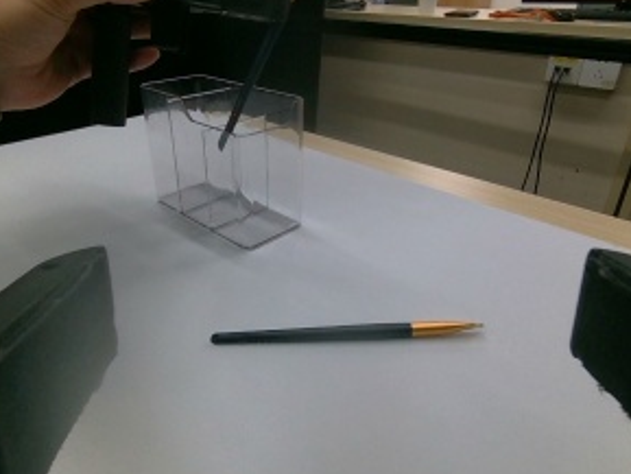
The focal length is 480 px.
Prompt: Looking from the camera, how much further away is the surface at (x=625, y=116) than the surface at (x=260, y=182)?
Response: 95.4 cm.

Prompt: Tell me the distance from the viewpoint to the box at (x=258, y=204).
Response: 33.9 cm.

Prompt: The box at (x=258, y=204) from the surface at (x=249, y=295), distance?
Response: 7.4 cm.

Prompt: Measure how far the surface at (x=260, y=182) and the surface at (x=518, y=389) are from each other.
Response: 20.3 cm.

Prompt: From where the camera sits, does the surface at (x=332, y=95) lie nearer than the surface at (x=20, y=269)? Return a boolean.
Response: False

Prompt: Which object has the greater depth, the surface at (x=249, y=295) or the surface at (x=518, y=389)?
Response: The surface at (x=249, y=295).

Prompt: Say whether the surface at (x=420, y=383) is located less than 35 cm from the camera that shot this. Return a boolean.
Response: True

Prompt: How distant is the surface at (x=20, y=269) from the surface at (x=420, y=383)?
Response: 27.1 cm.

